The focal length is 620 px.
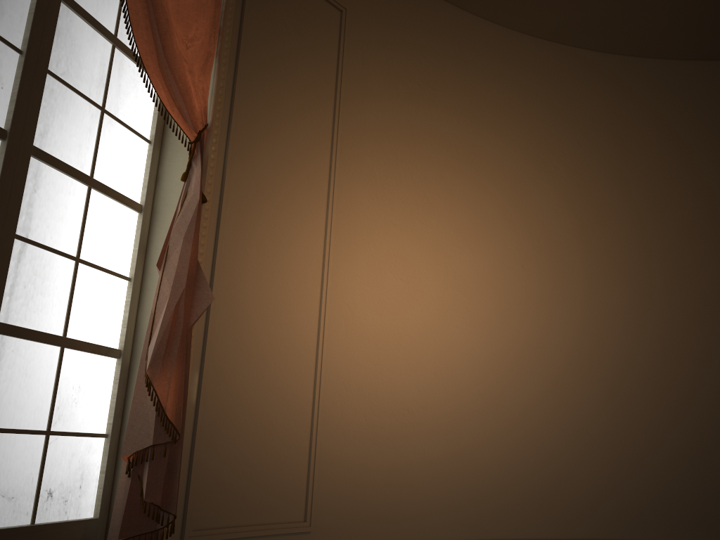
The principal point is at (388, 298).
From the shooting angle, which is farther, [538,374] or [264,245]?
[538,374]

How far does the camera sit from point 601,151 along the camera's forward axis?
4387mm

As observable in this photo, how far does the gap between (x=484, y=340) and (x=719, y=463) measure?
1720mm

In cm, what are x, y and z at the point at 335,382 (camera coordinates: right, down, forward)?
(-27, 42, 312)

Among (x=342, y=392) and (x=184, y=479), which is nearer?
(x=184, y=479)

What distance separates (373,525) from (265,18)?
2.57m

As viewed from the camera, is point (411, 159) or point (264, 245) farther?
point (411, 159)

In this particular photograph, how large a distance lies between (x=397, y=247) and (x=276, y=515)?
62.0 inches

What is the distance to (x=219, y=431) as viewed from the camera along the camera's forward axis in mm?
2572

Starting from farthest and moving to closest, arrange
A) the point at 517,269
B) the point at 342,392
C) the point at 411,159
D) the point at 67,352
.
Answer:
the point at 517,269 → the point at 411,159 → the point at 342,392 → the point at 67,352

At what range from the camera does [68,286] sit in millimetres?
2276

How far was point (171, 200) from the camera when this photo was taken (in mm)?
2669

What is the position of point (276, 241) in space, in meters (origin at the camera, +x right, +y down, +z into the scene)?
(-0.53, -0.27, 2.95)

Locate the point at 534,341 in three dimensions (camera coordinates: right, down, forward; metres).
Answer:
(0.92, 0.27, 3.92)

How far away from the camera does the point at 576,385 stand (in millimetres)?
3941

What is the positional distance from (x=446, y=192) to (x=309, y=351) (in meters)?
1.43

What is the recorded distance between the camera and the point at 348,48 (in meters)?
3.52

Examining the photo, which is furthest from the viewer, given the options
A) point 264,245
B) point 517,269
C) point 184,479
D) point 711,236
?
point 711,236

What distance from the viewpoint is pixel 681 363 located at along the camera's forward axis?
4094 millimetres

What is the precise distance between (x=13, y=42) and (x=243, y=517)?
6.46 ft

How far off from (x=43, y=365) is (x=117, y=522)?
24.2 inches

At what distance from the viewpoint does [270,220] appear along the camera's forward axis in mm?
2937

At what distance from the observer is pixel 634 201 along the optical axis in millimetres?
4337
